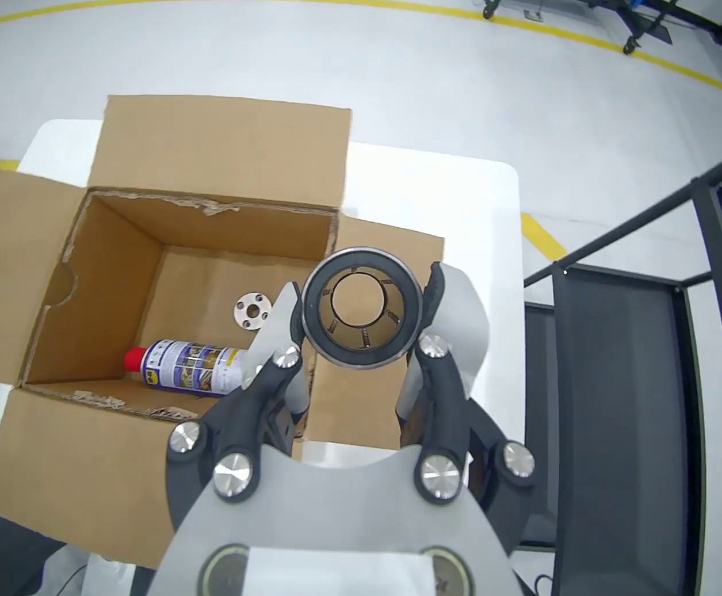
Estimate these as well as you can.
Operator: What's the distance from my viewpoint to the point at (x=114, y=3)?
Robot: 1548 mm
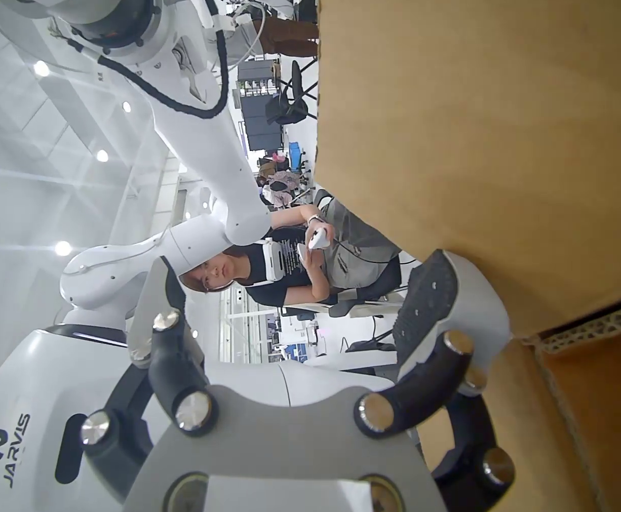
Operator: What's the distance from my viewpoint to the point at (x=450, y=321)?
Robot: 75 mm
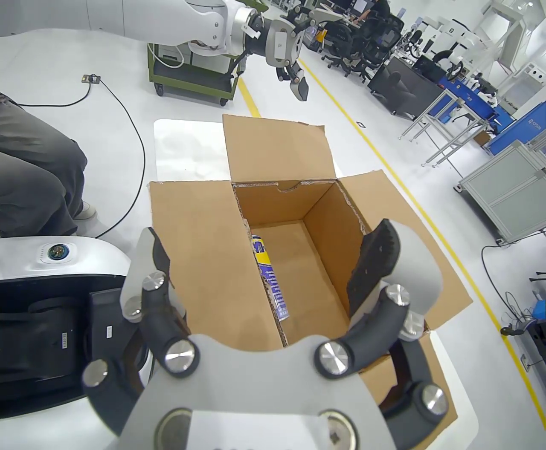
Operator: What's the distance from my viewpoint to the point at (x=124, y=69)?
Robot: 1706 mm
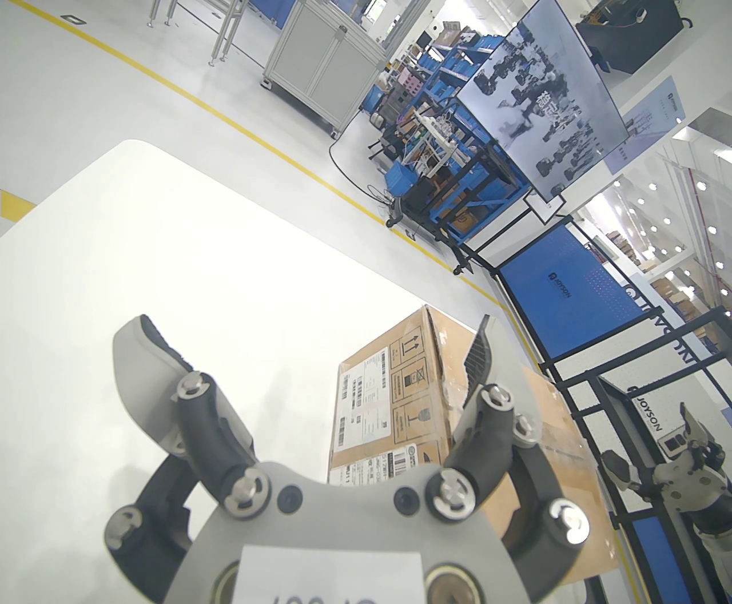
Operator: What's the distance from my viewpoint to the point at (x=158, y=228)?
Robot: 333 mm
